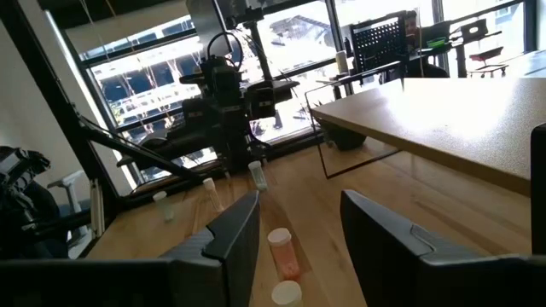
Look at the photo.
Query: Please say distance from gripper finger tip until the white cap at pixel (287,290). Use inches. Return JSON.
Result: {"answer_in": 6.6}
